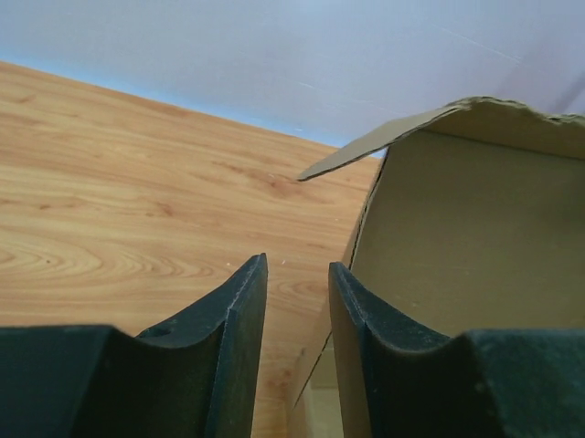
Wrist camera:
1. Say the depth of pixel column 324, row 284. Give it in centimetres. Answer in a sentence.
Along the camera's viewing axis, pixel column 324, row 284 is 40.4 cm out.
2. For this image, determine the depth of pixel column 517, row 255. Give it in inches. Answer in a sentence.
From where the picture was taken, pixel column 517, row 255 is about 8.9 in away.
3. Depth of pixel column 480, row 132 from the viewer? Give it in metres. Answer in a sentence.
The camera sees pixel column 480, row 132 at a depth of 0.168 m.
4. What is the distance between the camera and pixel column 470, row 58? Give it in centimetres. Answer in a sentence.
Pixel column 470, row 58 appears at a camera distance of 59.5 cm.
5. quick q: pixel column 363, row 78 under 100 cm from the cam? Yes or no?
yes
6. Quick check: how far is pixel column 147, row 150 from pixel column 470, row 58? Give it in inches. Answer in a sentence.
The actual distance between pixel column 147, row 150 and pixel column 470, row 58 is close to 21.1 in.
